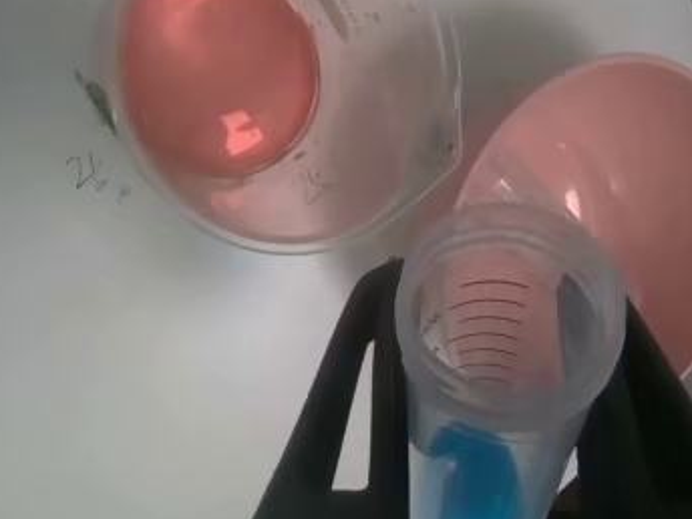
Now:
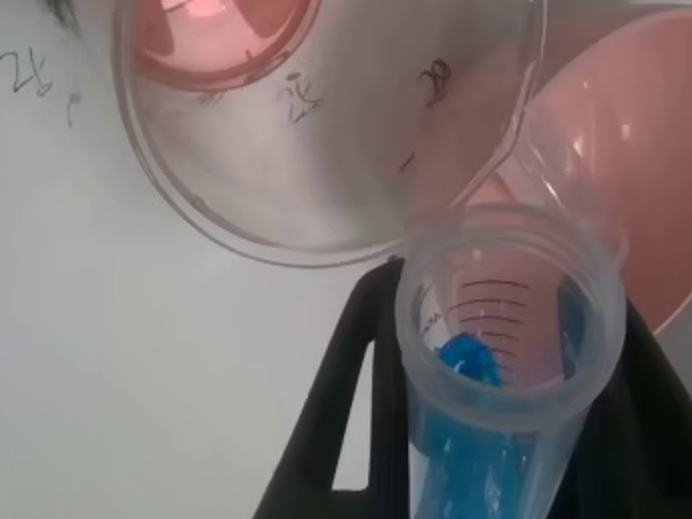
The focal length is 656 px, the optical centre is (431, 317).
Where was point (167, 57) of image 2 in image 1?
[197, 153]
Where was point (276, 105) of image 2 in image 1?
[293, 189]
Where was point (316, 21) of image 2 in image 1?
[319, 117]
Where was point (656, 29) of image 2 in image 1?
[605, 80]
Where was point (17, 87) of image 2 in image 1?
[79, 184]
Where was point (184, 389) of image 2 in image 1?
[226, 459]
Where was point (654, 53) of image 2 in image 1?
[617, 107]
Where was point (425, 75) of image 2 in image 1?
[421, 157]
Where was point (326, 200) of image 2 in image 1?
[345, 273]
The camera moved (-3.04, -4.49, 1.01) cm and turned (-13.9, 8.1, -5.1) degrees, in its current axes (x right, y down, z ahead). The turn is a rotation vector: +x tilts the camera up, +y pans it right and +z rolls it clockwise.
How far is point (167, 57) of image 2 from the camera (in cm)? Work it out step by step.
Match in image 1: (197, 153)
Lens distortion: small
With the camera's turn undone = (197, 153) rotated by (13.9, -8.1, 5.1) degrees = (80, -79)
Disparity in y = -79 - 57 = -136 px
Pixels from centre = -79 - 317 = -396 px
Depth = (focal length × move down - pixels from centre × move ahead) / disparity = (656 × (-4.49) - (-396) × 1.01) / (-136) = (-2945.44 - (-399.96)) / (-136) = -2545.48 / (-136) = 18.7 cm
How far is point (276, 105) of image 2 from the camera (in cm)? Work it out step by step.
Match in image 1: (293, 189)
Lens distortion: small
With the camera's turn undone = (293, 189) rotated by (13.9, -8.1, 5.1) degrees = (197, -16)
Disparity in y = -16 - 105 = -121 px
Pixels from centre = -16 - 317 = -333 px
Depth = (focal length × move down - pixels from centre × move ahead) / disparity = (656 × (-4.49) - (-333) × 1.01) / (-121) = (-2945.44 - (-336.33)) / (-121) = -2609.11 / (-121) = 21.6 cm
